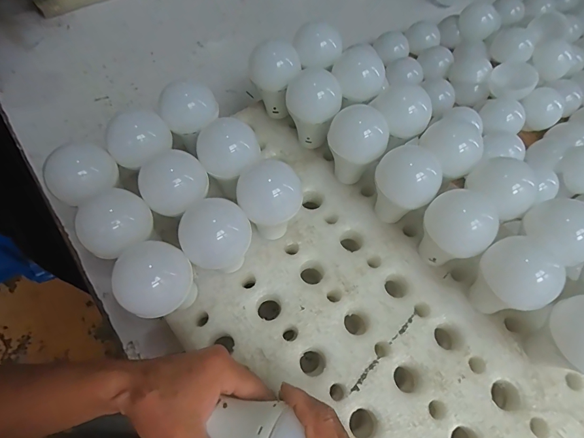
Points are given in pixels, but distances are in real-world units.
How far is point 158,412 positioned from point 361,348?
0.195 meters

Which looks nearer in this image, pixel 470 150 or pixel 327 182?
pixel 470 150

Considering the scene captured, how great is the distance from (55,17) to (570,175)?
3.030 feet

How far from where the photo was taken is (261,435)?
0.259 meters

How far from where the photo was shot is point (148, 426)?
25.7cm

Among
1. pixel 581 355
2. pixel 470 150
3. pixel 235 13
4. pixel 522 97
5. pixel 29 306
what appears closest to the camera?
pixel 581 355

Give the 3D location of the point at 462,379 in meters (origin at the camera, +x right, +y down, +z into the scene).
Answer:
(0.164, 0.155, 0.354)

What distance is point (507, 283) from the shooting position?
0.328 meters

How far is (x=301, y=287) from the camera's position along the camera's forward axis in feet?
1.283

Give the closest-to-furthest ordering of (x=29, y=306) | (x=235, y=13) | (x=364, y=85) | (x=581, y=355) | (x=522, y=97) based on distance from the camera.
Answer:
(x=581, y=355)
(x=364, y=85)
(x=522, y=97)
(x=235, y=13)
(x=29, y=306)

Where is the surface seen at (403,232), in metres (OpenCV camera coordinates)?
(0.132, 0.016, 0.433)

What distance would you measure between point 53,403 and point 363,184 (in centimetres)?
37.2

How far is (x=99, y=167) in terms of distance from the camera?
369 millimetres

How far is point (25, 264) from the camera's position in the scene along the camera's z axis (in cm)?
111.5

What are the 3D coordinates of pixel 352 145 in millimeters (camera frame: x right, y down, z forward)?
(67, -81, 405)

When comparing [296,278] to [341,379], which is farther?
[296,278]

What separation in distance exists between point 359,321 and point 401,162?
18.1 centimetres

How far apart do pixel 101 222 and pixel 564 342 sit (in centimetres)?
41.5

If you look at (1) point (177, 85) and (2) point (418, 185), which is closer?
(2) point (418, 185)

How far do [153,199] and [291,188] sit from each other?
136 millimetres

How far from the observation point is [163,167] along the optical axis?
0.353 metres

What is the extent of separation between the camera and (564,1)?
747 mm

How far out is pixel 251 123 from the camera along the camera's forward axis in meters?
0.501
